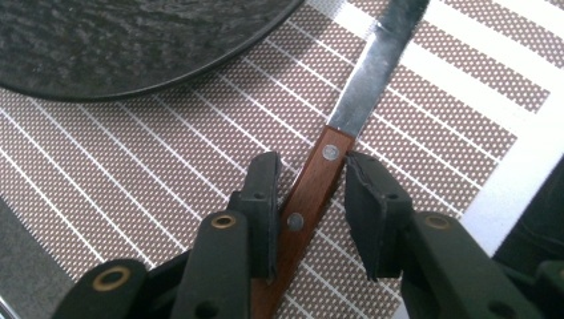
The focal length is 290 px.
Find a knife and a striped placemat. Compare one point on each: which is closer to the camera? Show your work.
Knife: at (311, 190), depth ≈ 9.4 cm
Striped placemat: at (123, 169), depth ≈ 12.5 cm
Depths: 9.4 < 12.5
Closer to the camera: knife
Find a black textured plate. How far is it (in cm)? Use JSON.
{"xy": [92, 49], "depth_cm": 11.8}
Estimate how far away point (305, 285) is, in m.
0.111
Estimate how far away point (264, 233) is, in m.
0.074
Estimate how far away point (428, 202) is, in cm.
11.1
